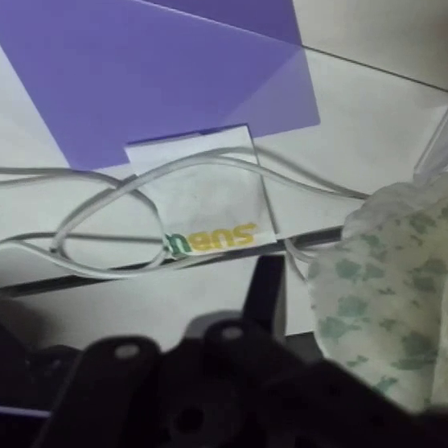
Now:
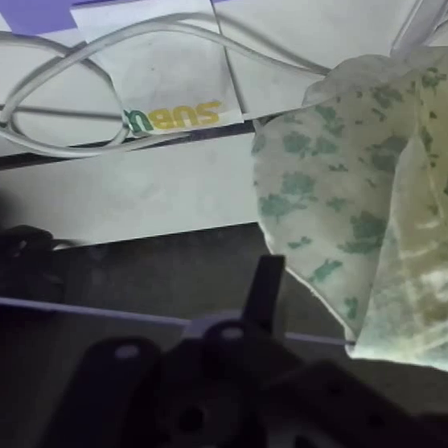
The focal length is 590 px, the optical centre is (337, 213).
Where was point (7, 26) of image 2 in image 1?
[67, 163]
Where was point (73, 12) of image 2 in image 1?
[127, 150]
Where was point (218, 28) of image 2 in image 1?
[256, 160]
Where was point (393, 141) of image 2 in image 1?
[431, 263]
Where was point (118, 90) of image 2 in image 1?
[162, 217]
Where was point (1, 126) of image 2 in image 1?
[51, 252]
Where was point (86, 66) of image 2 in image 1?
[134, 196]
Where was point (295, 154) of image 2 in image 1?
[348, 280]
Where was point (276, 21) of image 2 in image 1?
[308, 151]
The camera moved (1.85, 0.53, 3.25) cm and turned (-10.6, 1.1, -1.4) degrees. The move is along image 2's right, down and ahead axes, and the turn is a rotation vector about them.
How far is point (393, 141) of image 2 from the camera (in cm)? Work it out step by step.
In image 1: (431, 263)
Lens distortion: small
Without the rotation = (431, 263) rotated by (10.6, -1.1, 1.4) degrees = (420, 156)
Parallax in x = 420 - 393 = 27 px
Pixels from centre = 420 - 337 = 83 px
Depth = (focal length * move right - pixels from centre * move ahead) / parallax = (590 * 1.85 - 83 * 3.25) / 27 = (1091.5 - 269.75) / 27 = 821.75 / 27 = 30.4 cm
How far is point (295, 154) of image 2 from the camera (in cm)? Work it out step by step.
In image 1: (348, 280)
Lens distortion: small
Without the rotation = (348, 280) rotated by (10.6, -1.1, 1.4) degrees = (336, 171)
Parallax in x = 336 - 295 = 41 px
Pixels from centre = 336 - 337 = -1 px
Depth = (focal length * move right - pixels from centre * move ahead) / parallax = (590 * 1.85 - (-1) * 3.25) / 41 = (1091.5 - (-3.25)) / 41 = 1094.75 / 41 = 26.7 cm
